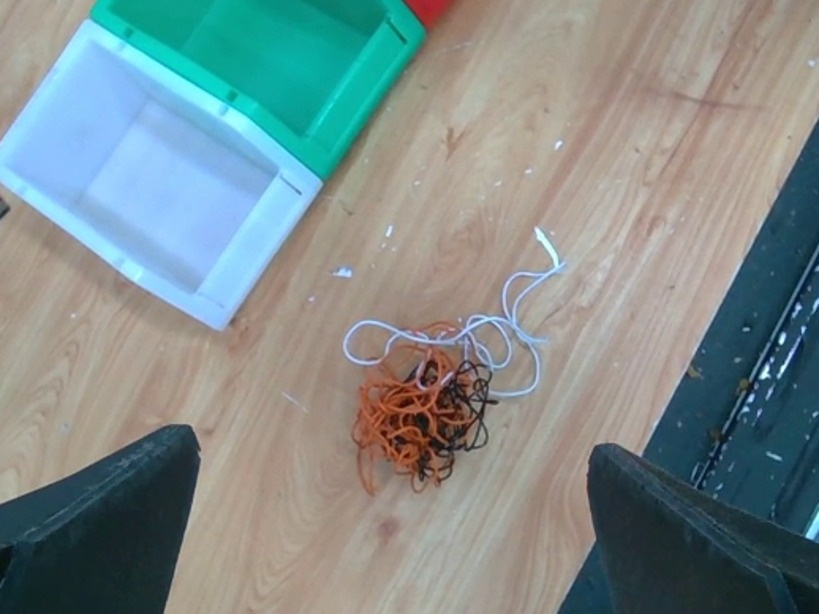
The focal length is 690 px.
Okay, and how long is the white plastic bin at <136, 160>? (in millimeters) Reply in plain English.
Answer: close to 187 millimetres
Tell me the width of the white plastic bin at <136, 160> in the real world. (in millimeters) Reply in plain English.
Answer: It's about 119 millimetres across.
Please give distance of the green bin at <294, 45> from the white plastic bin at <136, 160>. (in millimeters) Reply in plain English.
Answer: 144 millimetres or so.
